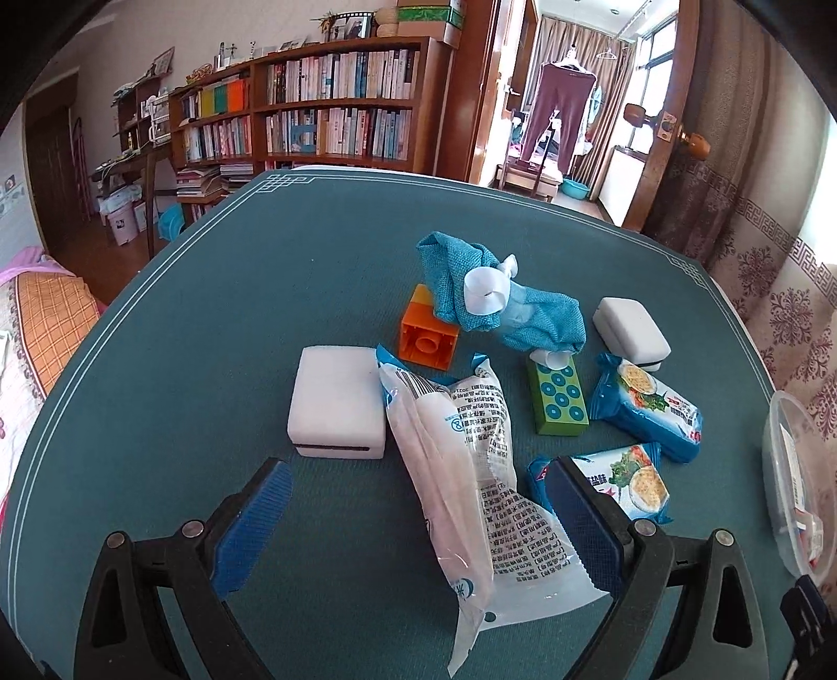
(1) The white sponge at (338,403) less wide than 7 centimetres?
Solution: Yes
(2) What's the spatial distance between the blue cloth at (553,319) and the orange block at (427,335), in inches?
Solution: ~3.0 inches
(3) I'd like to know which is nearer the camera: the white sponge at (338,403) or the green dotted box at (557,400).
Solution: The white sponge
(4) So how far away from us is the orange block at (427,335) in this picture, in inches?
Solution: ~7.1 inches
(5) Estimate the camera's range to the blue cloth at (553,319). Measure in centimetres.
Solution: ~17.9 centimetres
